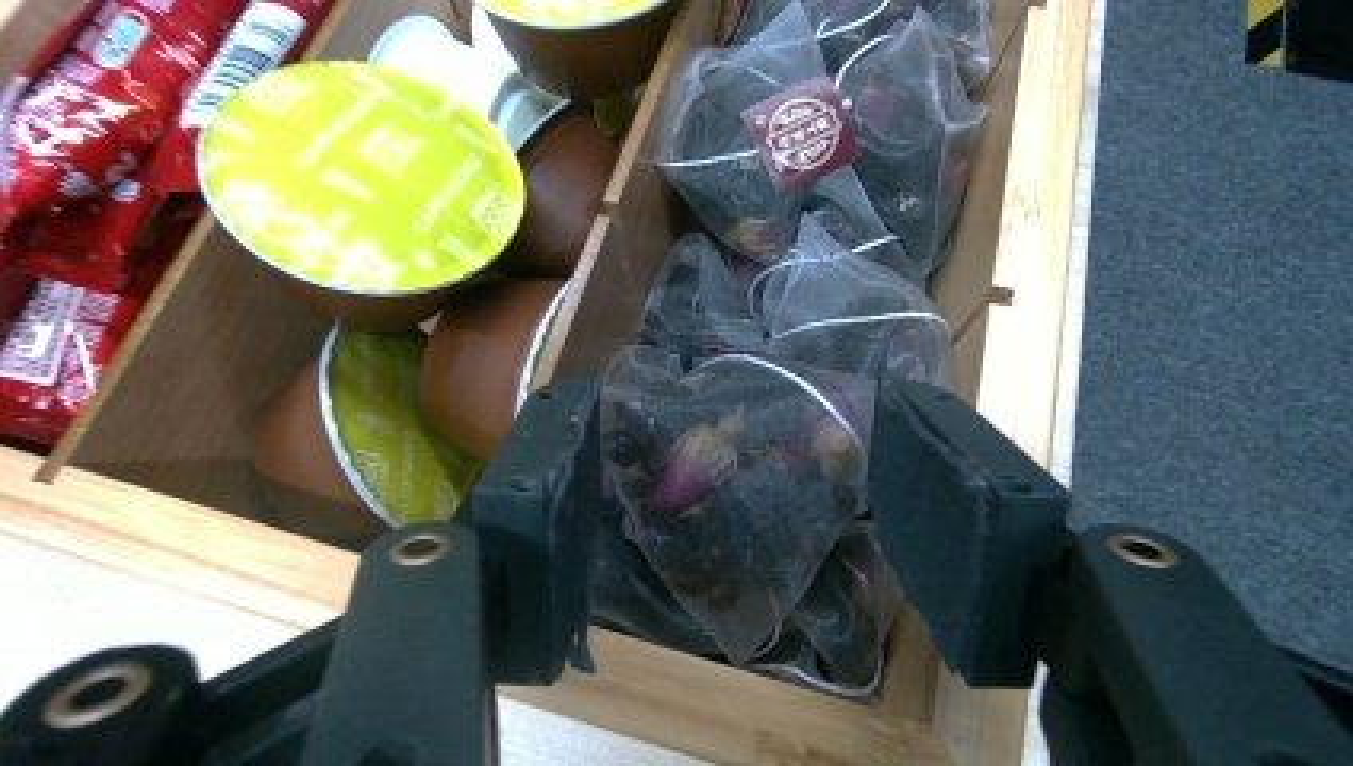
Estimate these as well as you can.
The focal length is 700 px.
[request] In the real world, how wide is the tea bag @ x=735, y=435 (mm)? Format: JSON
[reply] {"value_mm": 38}
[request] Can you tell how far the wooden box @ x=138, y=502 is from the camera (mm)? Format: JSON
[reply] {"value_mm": 106}
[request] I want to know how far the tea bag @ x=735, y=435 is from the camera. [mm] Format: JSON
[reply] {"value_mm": 114}
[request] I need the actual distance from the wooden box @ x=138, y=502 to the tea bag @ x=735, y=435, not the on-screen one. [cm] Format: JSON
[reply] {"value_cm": 9.3}
